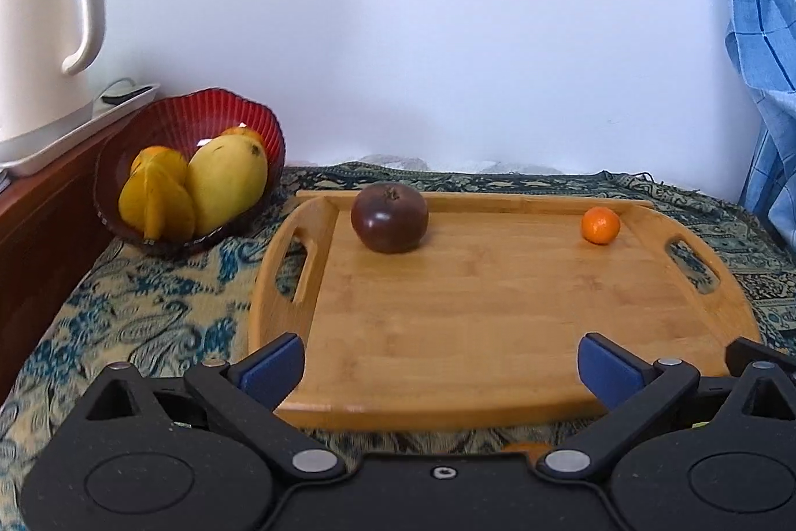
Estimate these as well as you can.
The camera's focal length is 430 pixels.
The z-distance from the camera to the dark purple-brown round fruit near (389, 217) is 343 millimetres.
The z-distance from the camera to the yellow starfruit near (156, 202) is 306 millimetres.
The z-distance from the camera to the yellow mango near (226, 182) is 346 millimetres.
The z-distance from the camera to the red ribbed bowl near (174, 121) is 427 millimetres.
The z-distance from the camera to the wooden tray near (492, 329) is 287 millimetres.
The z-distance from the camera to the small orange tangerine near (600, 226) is 381 millimetres.
